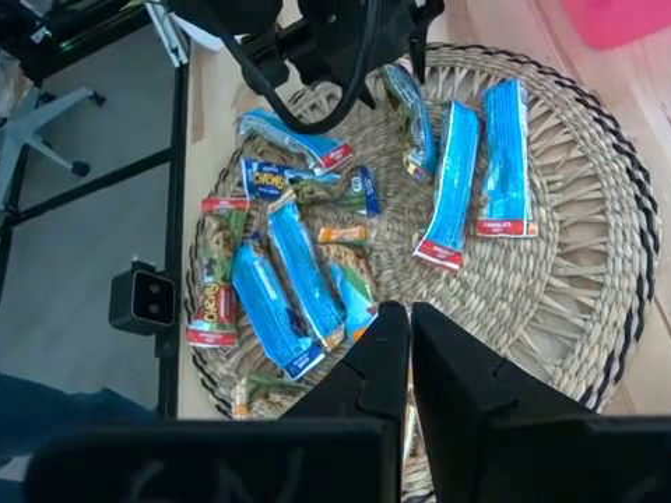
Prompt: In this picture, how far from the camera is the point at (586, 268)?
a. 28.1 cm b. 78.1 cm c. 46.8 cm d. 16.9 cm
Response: a

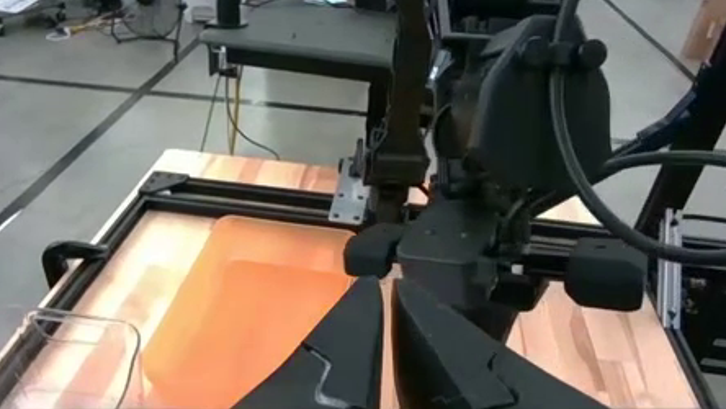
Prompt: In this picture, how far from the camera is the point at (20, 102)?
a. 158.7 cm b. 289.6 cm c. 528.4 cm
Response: b

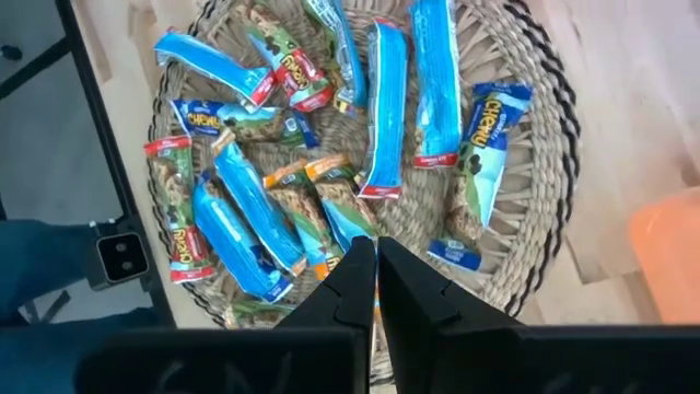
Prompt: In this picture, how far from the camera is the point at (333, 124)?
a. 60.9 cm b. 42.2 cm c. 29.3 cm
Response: c

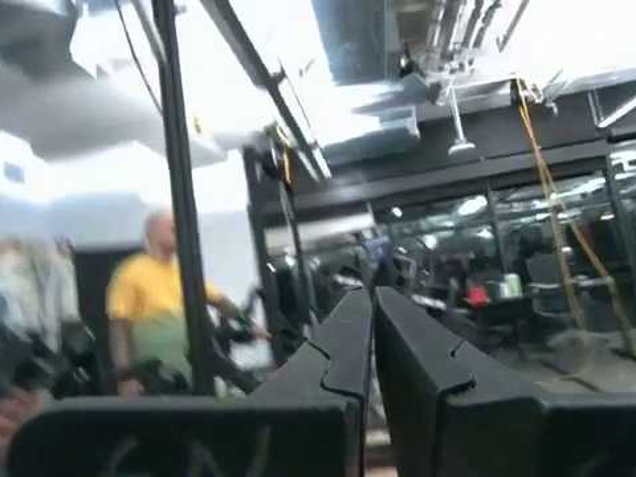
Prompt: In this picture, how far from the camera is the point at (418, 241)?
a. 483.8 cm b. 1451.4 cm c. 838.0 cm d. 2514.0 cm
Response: a

